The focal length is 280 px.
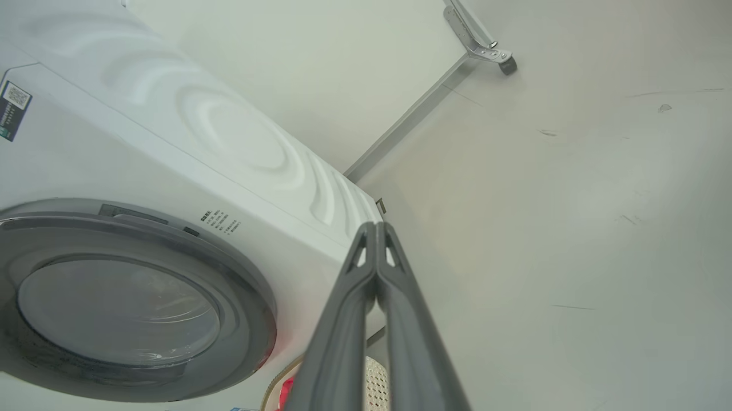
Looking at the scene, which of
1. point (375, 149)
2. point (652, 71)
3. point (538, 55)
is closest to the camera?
point (652, 71)

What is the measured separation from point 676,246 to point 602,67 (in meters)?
0.404

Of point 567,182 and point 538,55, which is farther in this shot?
point 538,55

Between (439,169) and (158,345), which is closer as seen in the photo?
(158,345)

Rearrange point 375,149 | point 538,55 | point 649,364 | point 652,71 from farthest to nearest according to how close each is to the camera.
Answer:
1. point 375,149
2. point 538,55
3. point 652,71
4. point 649,364

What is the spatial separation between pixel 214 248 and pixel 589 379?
50.7 cm

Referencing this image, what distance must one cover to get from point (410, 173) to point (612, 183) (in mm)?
493

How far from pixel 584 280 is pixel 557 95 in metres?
0.416

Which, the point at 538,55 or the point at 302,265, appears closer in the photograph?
the point at 302,265

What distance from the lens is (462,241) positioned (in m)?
0.593

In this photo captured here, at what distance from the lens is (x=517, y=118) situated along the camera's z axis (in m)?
0.657

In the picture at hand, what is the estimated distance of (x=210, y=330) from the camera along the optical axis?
0.505 metres

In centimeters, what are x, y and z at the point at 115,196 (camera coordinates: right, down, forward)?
(-28.9, -0.8, 32.3)

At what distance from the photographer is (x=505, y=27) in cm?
88.1

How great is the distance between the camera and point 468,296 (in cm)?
51.8

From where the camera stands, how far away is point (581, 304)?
0.388 m

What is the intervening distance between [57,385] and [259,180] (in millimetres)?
478

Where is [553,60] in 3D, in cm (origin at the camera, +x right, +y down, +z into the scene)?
(45.9, -34.4, 66.2)

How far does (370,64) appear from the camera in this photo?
83.5 cm

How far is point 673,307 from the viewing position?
0.318m

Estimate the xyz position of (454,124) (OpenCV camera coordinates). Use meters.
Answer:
(0.269, -0.232, 0.821)

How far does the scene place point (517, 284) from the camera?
467mm

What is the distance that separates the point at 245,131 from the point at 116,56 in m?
0.197
